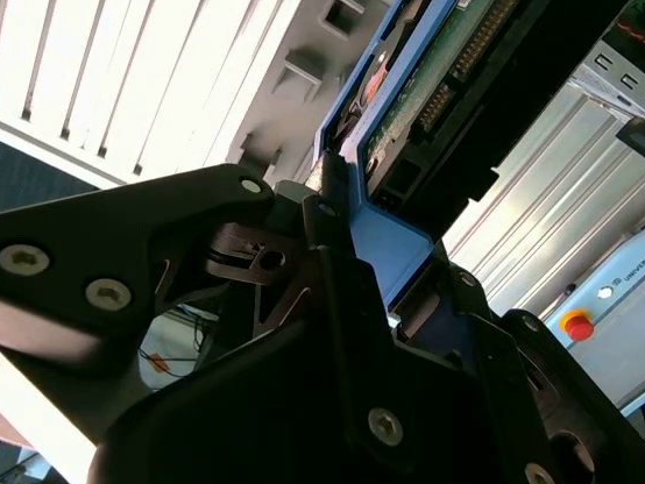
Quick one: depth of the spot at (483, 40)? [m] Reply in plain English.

The camera is 0.109 metres from the spot at (483, 40).

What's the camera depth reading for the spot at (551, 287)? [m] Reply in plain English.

Around 0.561 metres.

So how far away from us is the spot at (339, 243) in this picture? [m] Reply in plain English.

0.106 metres or so.

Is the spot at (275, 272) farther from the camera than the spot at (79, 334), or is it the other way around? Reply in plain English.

I'd go with the spot at (275, 272).

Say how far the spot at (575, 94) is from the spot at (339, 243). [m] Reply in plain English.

It's about 0.436 metres.

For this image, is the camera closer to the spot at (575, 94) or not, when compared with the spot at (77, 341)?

No.

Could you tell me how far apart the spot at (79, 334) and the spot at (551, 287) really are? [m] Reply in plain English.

It comes to 0.591 metres.

